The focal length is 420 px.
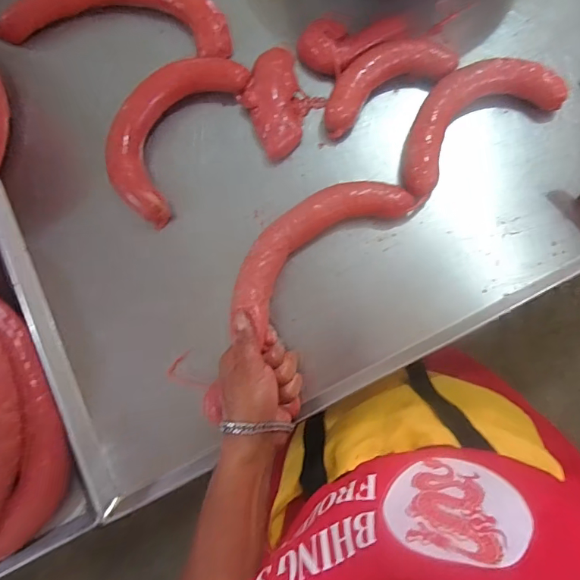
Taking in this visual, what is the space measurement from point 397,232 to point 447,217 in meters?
0.062

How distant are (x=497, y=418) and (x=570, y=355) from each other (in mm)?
958

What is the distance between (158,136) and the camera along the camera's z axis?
1.636 feet

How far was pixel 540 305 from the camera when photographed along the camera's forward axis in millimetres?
1216

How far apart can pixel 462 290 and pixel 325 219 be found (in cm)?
17.7

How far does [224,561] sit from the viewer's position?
36.8 centimetres

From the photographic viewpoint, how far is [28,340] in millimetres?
489

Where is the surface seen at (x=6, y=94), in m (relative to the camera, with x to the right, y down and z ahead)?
(-0.331, -0.234, 0.514)

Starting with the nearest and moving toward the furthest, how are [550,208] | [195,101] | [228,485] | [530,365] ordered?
[228,485], [550,208], [195,101], [530,365]

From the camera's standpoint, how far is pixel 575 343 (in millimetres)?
1189

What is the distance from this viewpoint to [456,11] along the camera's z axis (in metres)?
0.489

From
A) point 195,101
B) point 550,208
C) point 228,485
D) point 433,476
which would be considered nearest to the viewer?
point 433,476

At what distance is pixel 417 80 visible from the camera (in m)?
0.480

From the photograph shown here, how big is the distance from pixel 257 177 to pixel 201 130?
3.50 inches

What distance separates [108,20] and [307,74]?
256 mm

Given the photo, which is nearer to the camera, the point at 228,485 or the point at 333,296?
the point at 228,485

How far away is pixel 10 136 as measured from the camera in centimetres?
52.1

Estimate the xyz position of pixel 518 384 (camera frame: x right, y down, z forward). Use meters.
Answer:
(0.696, 0.282, 1.248)

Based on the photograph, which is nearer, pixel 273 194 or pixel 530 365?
pixel 273 194

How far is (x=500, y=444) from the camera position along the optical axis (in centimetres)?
38.9

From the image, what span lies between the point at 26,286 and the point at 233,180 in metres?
0.254

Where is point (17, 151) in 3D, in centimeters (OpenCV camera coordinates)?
(-32.0, -16.8, 52.3)
